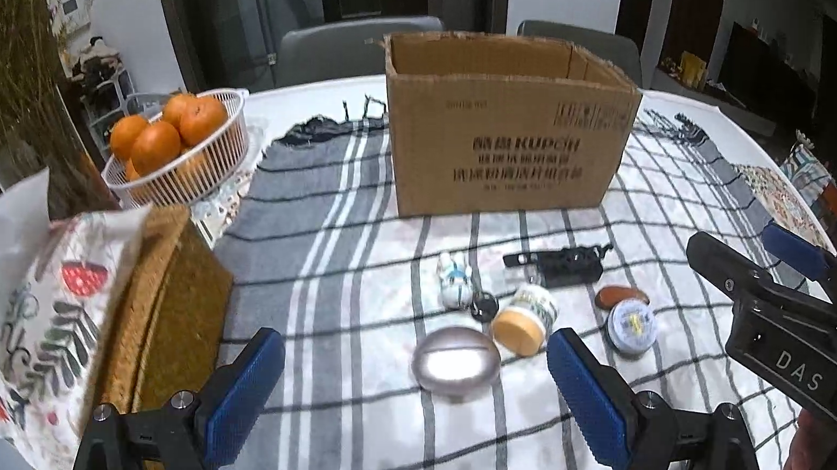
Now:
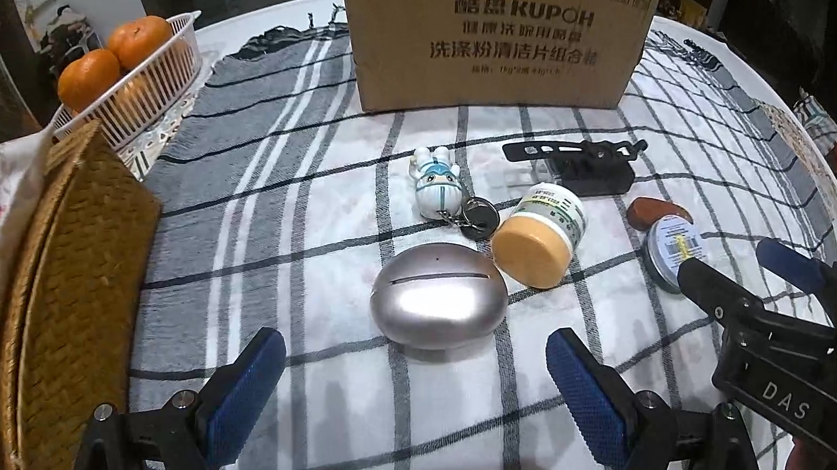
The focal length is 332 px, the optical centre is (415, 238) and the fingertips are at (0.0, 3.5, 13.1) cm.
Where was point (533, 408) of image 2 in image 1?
[517, 434]
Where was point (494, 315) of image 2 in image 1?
[492, 373]
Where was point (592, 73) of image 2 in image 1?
[578, 184]
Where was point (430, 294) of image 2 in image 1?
[450, 357]
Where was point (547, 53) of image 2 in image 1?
[542, 173]
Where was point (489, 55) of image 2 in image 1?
[497, 177]
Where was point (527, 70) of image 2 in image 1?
[526, 186]
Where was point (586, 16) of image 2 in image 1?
[573, 143]
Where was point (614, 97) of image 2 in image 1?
[597, 197]
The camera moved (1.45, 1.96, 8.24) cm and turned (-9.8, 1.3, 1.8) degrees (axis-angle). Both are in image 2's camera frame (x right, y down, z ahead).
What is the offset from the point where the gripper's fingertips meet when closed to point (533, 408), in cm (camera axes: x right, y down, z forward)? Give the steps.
Match in image 1: (517, 434)
Lens distortion: too large to triangulate
Depth ≈ 13.4 cm
Right of the camera ≈ 5.6 cm
Down from the camera ≈ 8.0 cm
Offset = (right, down, depth) − fingertips = (5.6, 8.0, 13.4) − (0.0, 3.5, 13.1) = (5.6, 4.5, 0.3) cm
Between the fingers? no
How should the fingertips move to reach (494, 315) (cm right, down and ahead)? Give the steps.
Match in image 1: (492, 373)
Lens distortion: too large to triangulate
Depth ≈ 13.9 cm
Right of the camera ≈ 3.5 cm
Down from the camera ≈ 3.4 cm
Offset = (right, down, depth) − fingertips = (3.5, 3.4, 13.9) − (0.0, 3.5, 13.1) = (3.5, -0.1, 0.8) cm
Between the fingers? maybe
